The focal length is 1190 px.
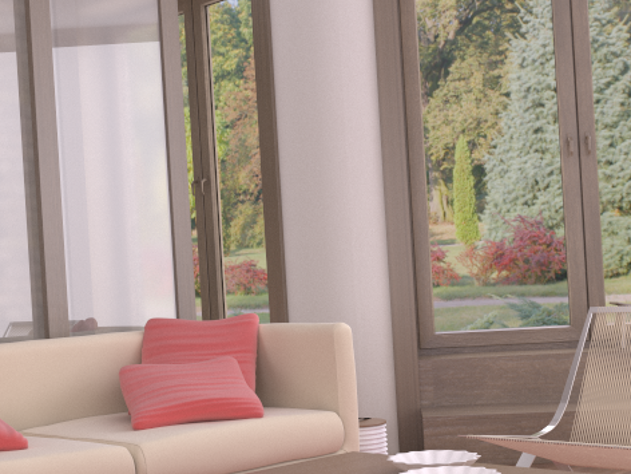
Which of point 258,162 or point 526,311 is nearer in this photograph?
point 526,311

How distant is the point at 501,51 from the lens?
648 centimetres

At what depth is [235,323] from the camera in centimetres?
479

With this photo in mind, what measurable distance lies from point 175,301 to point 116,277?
344 mm

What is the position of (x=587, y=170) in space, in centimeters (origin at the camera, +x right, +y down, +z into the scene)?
(141, -34, 642)

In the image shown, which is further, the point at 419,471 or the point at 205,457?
the point at 205,457

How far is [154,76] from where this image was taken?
17.3 feet

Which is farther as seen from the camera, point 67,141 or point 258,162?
point 258,162

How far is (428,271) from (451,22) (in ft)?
4.37

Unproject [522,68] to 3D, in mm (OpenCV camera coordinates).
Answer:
(1079, -882, 6473)

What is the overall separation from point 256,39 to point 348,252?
1.32m

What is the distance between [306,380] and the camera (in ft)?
15.2

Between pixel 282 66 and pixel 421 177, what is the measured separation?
955 millimetres

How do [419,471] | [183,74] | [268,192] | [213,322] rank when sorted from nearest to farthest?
[419,471] < [213,322] < [268,192] < [183,74]

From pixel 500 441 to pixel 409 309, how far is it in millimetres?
2162

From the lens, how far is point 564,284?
21.1 ft

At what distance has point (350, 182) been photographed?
6.14 meters

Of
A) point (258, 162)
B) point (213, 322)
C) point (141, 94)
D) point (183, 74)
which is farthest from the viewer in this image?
point (183, 74)

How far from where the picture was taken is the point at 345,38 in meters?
6.17

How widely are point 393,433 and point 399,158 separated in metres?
1.39

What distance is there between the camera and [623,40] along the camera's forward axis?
21.2 ft

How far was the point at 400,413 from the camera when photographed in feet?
19.9

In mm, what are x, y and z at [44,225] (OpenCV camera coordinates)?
(-1111, -49, 4795)
